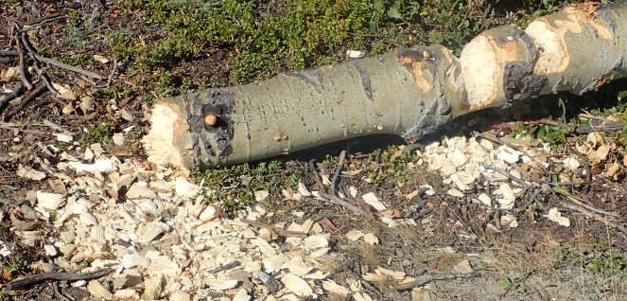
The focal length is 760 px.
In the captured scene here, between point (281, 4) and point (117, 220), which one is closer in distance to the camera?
point (117, 220)

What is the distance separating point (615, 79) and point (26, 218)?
3553mm

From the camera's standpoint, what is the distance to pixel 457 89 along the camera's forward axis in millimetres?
4497

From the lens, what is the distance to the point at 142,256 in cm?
381

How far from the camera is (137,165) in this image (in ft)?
14.1

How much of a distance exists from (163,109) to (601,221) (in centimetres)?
256

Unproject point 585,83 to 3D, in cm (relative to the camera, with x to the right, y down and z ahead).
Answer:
(168, -41, 472)

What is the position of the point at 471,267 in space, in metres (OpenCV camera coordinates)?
(0.83, 0.61, 4.01)

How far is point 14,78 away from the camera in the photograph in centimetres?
463

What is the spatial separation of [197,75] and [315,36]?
32.3 inches

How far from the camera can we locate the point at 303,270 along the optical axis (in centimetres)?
384

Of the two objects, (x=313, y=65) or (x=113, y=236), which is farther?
(x=313, y=65)

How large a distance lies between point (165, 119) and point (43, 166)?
28.4 inches

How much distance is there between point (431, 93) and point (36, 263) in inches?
92.0

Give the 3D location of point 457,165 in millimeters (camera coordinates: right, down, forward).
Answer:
(874, 89, 4649)

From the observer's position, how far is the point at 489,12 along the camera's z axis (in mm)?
5337

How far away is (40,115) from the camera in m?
4.45

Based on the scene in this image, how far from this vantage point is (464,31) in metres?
5.07

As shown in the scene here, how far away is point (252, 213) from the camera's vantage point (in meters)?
4.17

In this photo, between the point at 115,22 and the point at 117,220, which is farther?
the point at 115,22

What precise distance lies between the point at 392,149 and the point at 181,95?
132 cm
